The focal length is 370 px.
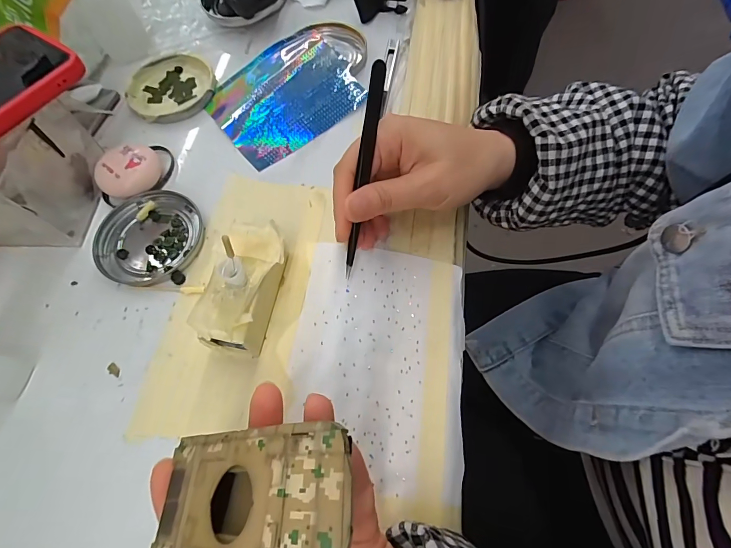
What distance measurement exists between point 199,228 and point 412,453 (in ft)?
0.727

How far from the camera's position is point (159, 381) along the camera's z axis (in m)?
0.243

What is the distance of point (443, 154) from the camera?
0.229 metres

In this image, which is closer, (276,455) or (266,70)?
(276,455)

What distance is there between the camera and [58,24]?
1.112ft

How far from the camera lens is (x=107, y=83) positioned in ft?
1.268

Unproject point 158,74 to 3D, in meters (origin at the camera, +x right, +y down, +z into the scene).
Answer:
(-0.202, -0.195, 0.363)

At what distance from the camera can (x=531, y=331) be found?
0.404 meters

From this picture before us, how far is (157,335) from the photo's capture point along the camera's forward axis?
0.256m

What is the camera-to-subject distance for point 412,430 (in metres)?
0.221

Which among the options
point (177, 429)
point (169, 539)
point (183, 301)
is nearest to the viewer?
point (169, 539)

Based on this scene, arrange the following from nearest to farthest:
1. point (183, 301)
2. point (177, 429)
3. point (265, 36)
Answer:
point (177, 429)
point (183, 301)
point (265, 36)

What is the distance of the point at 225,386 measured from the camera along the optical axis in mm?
238

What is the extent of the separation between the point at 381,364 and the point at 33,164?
271mm

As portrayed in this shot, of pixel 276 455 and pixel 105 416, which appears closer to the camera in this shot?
pixel 276 455

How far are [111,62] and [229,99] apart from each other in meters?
0.148

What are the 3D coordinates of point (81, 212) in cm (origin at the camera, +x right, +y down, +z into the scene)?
(-22.6, -4.9, 29.5)

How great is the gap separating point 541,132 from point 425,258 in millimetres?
112

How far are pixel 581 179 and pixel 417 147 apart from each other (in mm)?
128

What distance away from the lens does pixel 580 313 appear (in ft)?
1.203

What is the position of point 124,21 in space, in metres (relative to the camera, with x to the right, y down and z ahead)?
(-0.227, -0.237, 0.349)

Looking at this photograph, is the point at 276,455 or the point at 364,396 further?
the point at 364,396

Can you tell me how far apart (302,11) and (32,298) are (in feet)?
1.221
